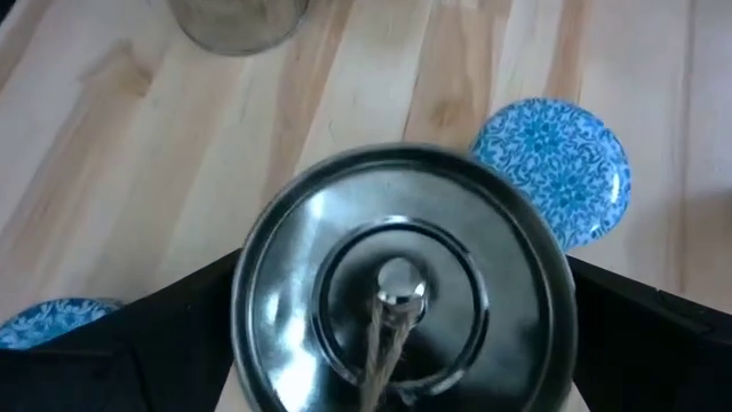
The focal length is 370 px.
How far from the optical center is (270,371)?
0.07m

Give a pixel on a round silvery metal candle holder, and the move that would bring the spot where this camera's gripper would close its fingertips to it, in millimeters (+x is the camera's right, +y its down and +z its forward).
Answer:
(399, 285), offset (-4, -3, -36)

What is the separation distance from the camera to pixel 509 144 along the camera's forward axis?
14.2cm

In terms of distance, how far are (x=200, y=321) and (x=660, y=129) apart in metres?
0.23

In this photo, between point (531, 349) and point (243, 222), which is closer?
point (531, 349)

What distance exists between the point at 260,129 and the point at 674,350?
0.18m

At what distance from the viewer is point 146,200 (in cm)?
17.7

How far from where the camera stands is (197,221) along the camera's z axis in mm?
175

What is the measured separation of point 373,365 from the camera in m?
0.07

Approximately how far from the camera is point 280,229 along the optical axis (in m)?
0.08

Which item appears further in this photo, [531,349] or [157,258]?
[157,258]

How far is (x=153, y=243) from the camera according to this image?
0.17 m

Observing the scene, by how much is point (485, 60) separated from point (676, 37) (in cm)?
10.9

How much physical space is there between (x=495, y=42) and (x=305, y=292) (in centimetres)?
18.6

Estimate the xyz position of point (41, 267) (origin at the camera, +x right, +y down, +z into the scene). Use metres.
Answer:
(-0.148, 0.029, 0.168)

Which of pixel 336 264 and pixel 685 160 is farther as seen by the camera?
pixel 685 160

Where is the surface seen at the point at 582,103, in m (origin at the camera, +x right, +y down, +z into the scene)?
(0.114, -0.053, 0.193)

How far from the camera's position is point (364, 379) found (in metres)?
0.07
